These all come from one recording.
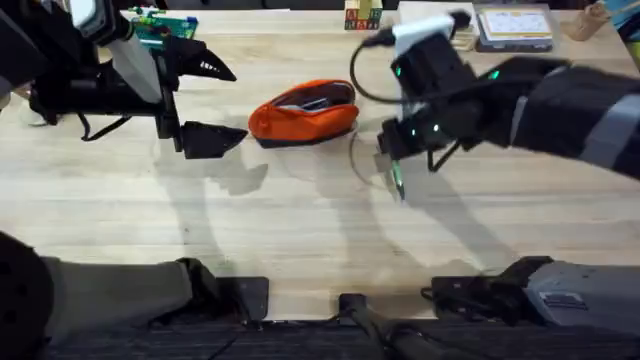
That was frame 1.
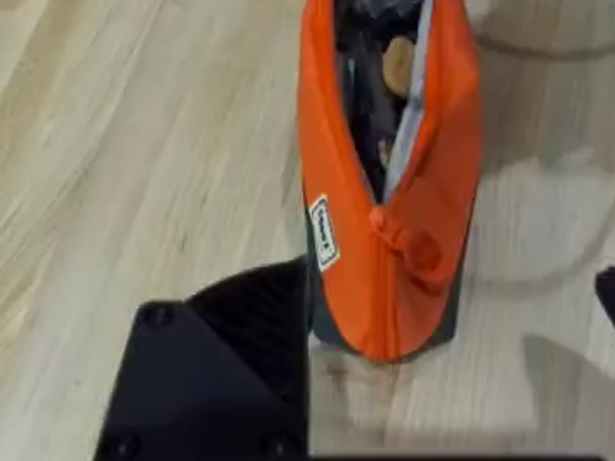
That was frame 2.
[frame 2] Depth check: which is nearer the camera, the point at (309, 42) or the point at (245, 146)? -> The point at (309, 42)
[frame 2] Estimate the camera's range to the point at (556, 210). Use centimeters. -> 36.2 cm
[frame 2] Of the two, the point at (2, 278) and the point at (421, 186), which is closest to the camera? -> The point at (421, 186)
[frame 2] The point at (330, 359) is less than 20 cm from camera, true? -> Nope
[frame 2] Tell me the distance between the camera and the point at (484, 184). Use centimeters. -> 37.5 cm
